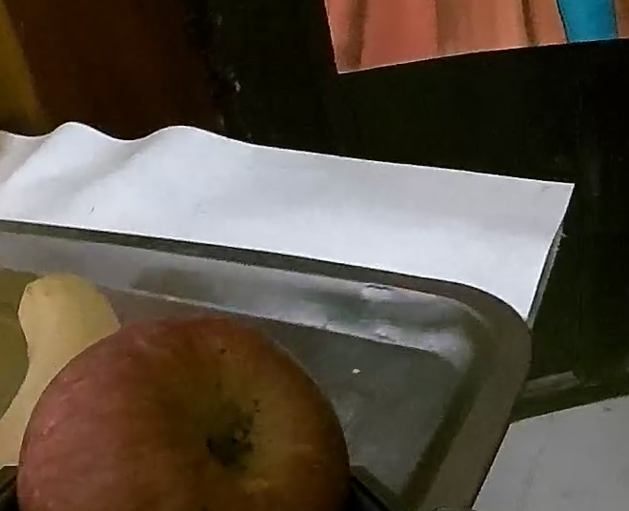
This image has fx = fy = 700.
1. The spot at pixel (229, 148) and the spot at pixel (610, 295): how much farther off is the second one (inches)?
19.9
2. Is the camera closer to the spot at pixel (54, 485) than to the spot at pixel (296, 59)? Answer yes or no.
yes
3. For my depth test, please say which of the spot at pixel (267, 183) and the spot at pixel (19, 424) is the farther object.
spot at pixel (267, 183)
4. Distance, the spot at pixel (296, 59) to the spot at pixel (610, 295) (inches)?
20.2
